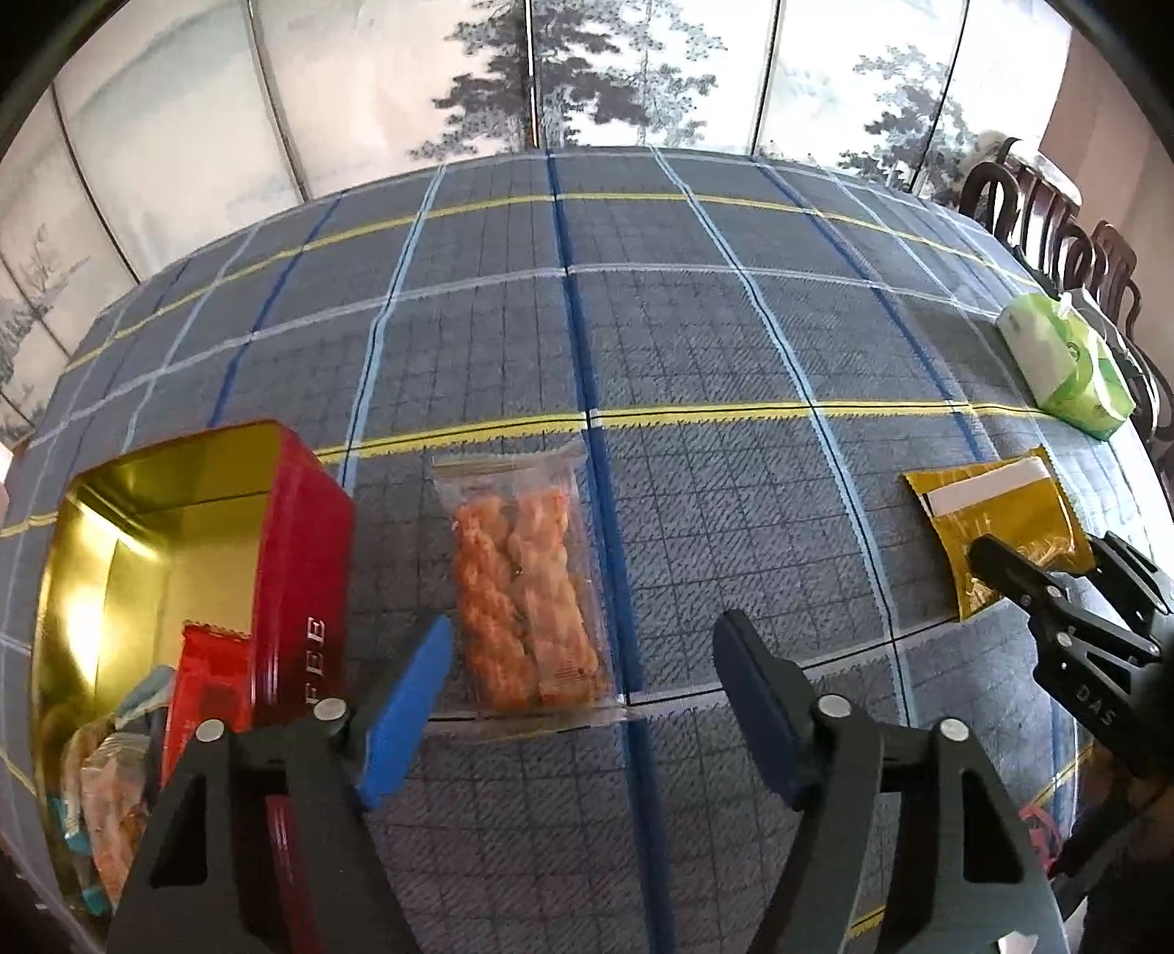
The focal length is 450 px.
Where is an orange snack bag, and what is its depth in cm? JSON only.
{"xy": [527, 604], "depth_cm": 12.7}
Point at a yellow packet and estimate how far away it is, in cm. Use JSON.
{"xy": [968, 494], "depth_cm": 15.7}
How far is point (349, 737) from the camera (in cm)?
6.5
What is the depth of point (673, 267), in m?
0.23
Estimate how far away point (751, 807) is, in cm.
11.1
